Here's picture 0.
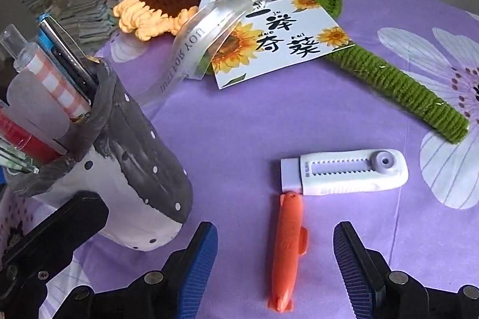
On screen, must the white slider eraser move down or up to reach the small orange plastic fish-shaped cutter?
down
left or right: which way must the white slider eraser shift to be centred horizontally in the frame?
left
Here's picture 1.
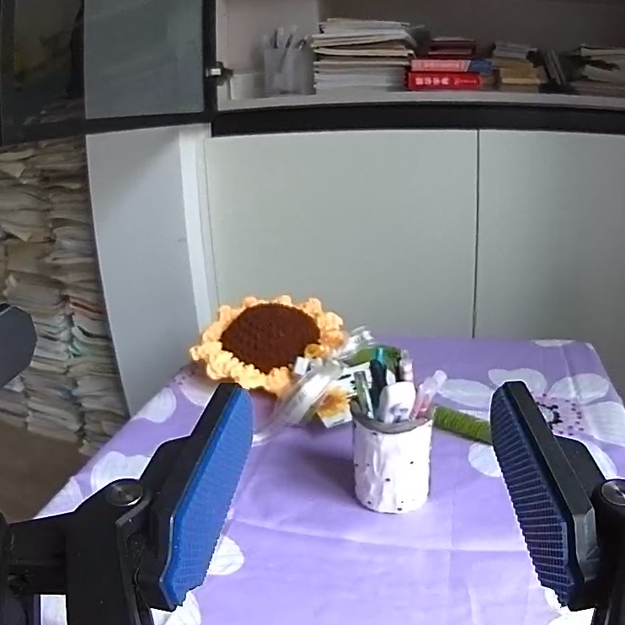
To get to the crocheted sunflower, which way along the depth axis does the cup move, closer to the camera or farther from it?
farther
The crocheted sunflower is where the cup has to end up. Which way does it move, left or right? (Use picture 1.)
left
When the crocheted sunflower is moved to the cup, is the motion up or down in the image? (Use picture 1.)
down
